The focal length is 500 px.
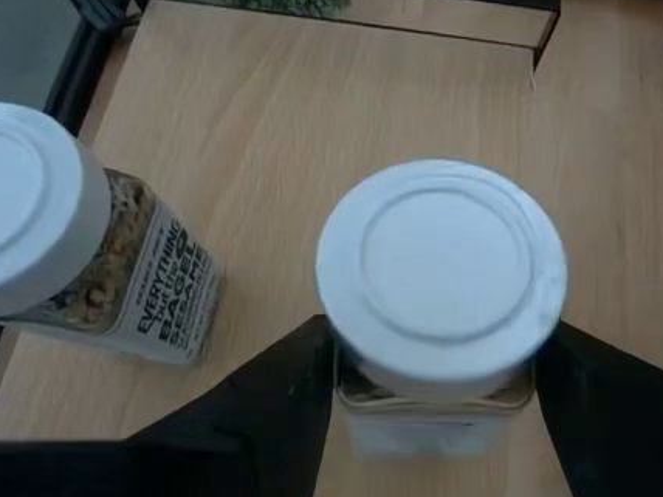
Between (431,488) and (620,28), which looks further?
(620,28)

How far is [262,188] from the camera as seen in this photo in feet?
0.718

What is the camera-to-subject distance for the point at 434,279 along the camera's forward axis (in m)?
0.080

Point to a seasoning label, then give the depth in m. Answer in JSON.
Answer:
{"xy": [171, 290], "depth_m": 0.153}

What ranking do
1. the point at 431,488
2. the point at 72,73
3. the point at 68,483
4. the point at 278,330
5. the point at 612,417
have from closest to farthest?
1. the point at 68,483
2. the point at 612,417
3. the point at 431,488
4. the point at 278,330
5. the point at 72,73

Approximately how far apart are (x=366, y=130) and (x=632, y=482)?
182mm

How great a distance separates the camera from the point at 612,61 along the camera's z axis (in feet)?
1.308

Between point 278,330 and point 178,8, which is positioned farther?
point 178,8

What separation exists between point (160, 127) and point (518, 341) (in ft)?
0.657

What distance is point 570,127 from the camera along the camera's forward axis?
0.381m

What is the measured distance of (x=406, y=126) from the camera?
0.733 ft

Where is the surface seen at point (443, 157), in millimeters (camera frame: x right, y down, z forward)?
(49, -40, 216)

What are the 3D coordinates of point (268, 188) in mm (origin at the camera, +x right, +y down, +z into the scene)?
(-26, -26, 219)

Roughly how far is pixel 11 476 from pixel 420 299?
55 mm

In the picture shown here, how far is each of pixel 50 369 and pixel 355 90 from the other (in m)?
0.169

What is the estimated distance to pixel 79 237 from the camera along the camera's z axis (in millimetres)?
106

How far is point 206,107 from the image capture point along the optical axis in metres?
0.235

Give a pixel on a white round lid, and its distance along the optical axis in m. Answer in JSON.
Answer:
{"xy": [442, 274], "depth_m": 0.080}

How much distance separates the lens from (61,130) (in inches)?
4.31
